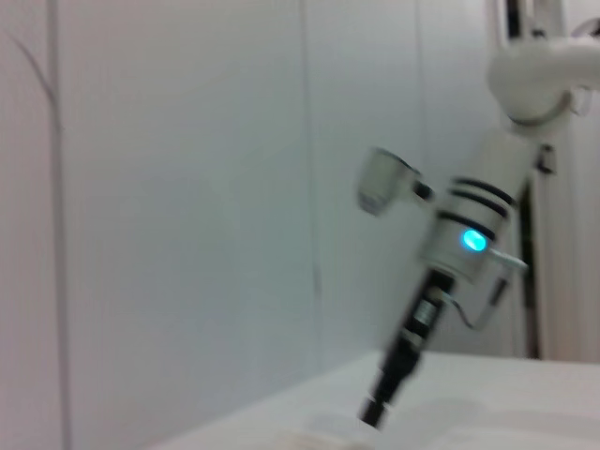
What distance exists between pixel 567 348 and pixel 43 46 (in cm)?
236.1

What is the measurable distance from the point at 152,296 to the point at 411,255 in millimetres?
617

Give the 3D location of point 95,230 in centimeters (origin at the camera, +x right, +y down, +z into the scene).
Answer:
(-20.2, 0.3, 58.5)

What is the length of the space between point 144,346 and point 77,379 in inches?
3.23

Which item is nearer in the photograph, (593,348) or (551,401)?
(551,401)

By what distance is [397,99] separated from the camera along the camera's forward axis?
109.8cm

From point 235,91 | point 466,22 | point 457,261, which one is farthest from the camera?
point 466,22

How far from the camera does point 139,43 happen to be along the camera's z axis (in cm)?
63.8

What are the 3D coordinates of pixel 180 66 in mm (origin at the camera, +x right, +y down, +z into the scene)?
(-134, -191, 681)

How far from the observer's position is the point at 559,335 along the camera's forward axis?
7.765 feet

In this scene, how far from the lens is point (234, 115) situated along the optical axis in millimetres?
751

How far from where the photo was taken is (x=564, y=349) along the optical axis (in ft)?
7.75

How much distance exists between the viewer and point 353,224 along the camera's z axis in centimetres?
96.3

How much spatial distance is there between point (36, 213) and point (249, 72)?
1.174 ft

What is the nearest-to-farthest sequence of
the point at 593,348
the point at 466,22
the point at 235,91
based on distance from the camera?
the point at 235,91
the point at 466,22
the point at 593,348

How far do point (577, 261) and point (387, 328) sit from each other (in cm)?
164.9

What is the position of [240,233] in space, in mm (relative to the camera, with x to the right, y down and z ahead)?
(-70, 9, 750)

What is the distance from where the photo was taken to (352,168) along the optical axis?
966 mm

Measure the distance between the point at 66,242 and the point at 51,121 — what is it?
4.61 inches

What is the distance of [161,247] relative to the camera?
2.132ft

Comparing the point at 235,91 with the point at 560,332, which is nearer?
the point at 235,91

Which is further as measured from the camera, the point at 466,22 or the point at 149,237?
the point at 466,22

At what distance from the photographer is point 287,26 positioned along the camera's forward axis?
2.768 ft
